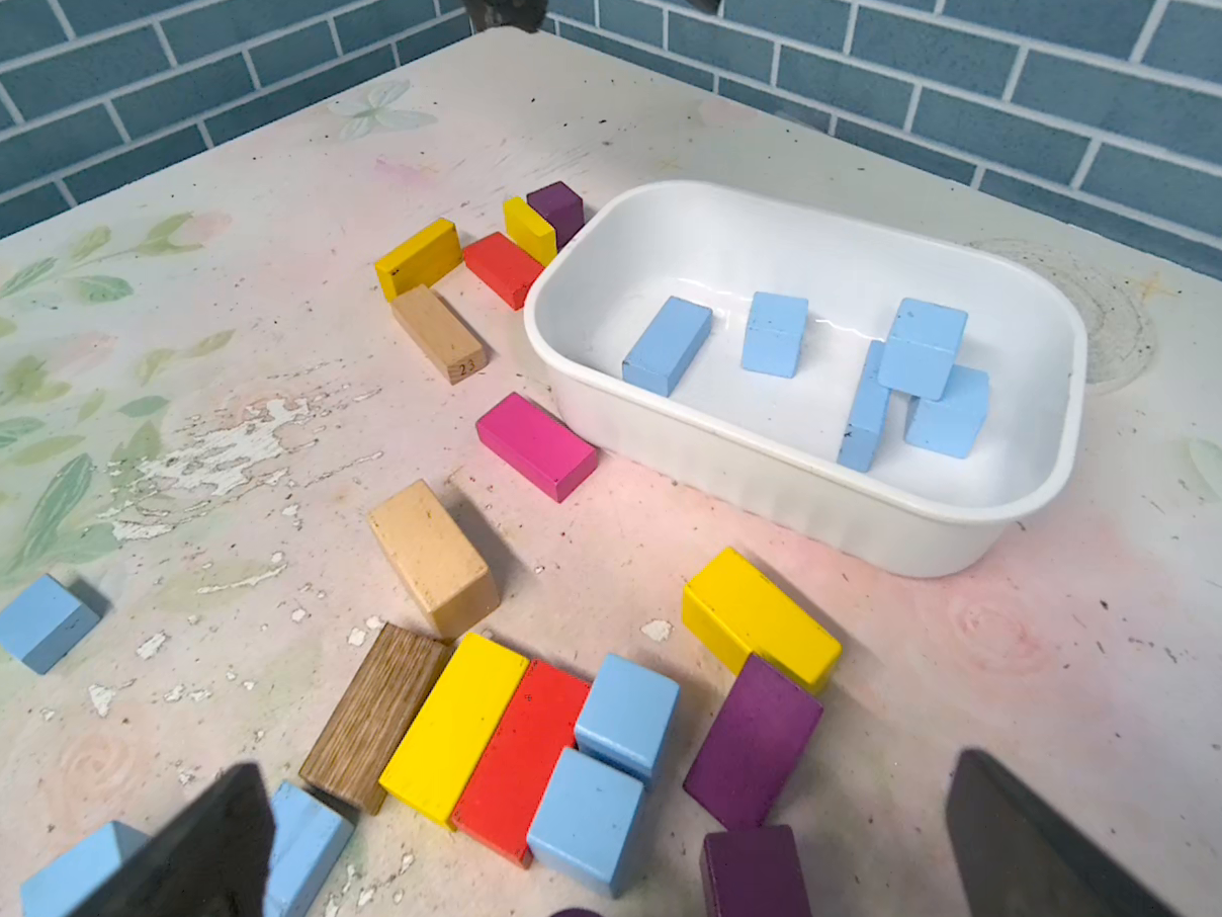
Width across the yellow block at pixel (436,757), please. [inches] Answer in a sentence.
The span of the yellow block at pixel (436,757) from edge to edge is 1.1 in.
